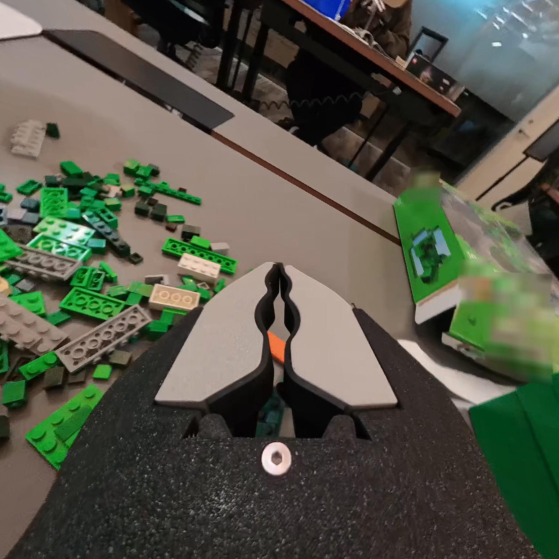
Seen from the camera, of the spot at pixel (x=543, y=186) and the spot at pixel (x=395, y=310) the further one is the spot at pixel (x=543, y=186).
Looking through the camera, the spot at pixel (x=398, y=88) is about 49.8 in away.
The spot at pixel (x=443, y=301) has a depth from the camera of 10.4 in.
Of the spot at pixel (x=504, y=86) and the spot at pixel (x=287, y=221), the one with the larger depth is the spot at pixel (x=504, y=86).
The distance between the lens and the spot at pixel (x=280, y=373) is 7.6 in.
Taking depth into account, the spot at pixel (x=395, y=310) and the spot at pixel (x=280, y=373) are 6.9 in apart.
